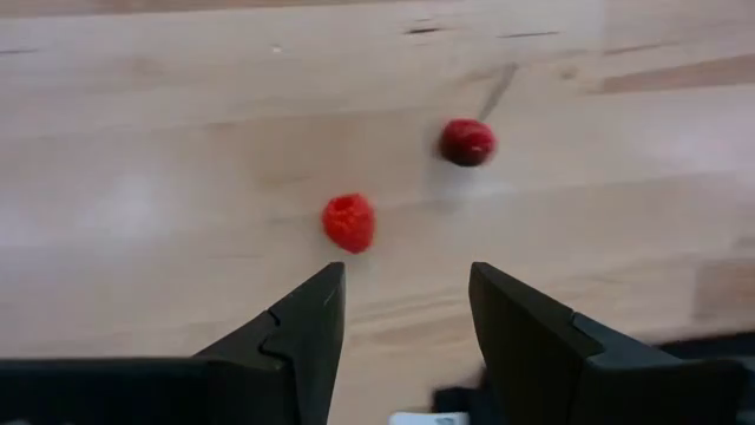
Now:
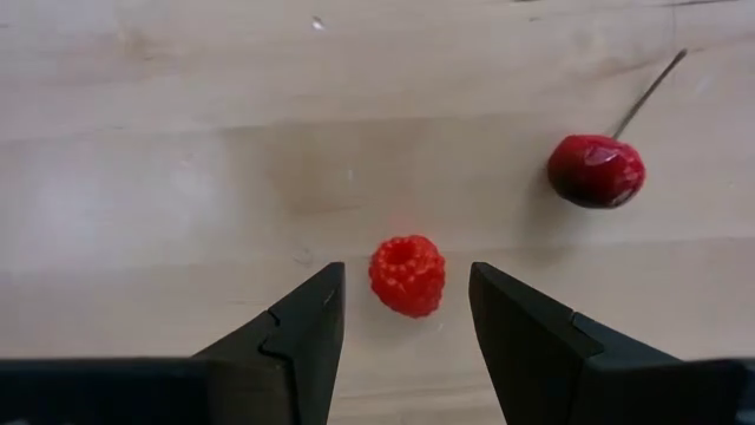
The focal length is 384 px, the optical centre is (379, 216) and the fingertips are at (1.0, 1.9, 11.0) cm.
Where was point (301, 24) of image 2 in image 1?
[265, 49]
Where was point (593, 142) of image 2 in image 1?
[467, 124]
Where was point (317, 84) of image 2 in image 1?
[278, 90]
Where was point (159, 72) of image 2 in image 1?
[160, 84]
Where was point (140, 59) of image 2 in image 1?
[146, 75]
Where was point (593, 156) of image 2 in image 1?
[465, 132]
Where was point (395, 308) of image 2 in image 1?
[340, 245]
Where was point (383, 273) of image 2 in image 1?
[331, 218]
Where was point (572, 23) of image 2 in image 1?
[445, 48]
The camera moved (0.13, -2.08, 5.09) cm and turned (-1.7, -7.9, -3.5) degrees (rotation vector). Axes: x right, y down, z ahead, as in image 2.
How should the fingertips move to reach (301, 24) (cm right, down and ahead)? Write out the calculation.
In image 1: (265, 49)
Lens distortion: small
Corrected for the turn = (265, 49) rotated by (1.7, 7.9, 3.5) degrees = (330, 35)
Parallax in x = 330 - 301 = 29 px
Pixels from centre = 330 - 379 = -49 px
Depth = (focal length * move right - pixels from centre * move ahead) / parallax = (384 * 0.13 - (-49) * 5.09) / 29 = (49.92 - (-249.41)) / 29 = 299.33 / 29 = 10.3 cm
Right of the camera = (x - centre x) * depth / focal length = (301 - 379) * 10.3 / 384 = -2.1 cm
Down from the camera = (y - centre y) * depth / focal length = (24 - 216) * 10.3 / 384 = -5.2 cm
Offset = (right, down, depth) - fingertips = (-2.1, -5.2, 10.3) - (1.0, 1.9, 11.0) = (-3.1, -7.1, -0.7) cm
Would the fingertips close on that exact spot? no
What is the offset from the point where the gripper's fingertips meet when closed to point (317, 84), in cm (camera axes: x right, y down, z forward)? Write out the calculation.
In image 1: (278, 90)
Lens distortion: small
Corrected for the turn = (278, 90) rotated by (1.7, 7.9, 3.5) degrees = (340, 76)
Parallax in x = 340 - 317 = 23 px
Pixels from centre = 340 - 379 = -39 px
Depth = (focal length * move right - pixels from centre * move ahead) / parallax = (384 * 0.13 - (-39) * 5.09) / 23 = (49.92 - (-198.51)) / 23 = 248.43 / 23 = 10.8 cm
Right of the camera = (x - centre x) * depth / focal length = (317 - 379) * 10.8 / 384 = -1.7 cm
Down from the camera = (y - centre y) * depth / focal length = (84 - 216) * 10.8 / 384 = -3.7 cm
Offset = (right, down, depth) - fingertips = (-1.7, -3.7, 10.8) - (1.0, 1.9, 11.0) = (-2.7, -5.6, -0.2) cm
Would the fingertips close on that exact spot? no
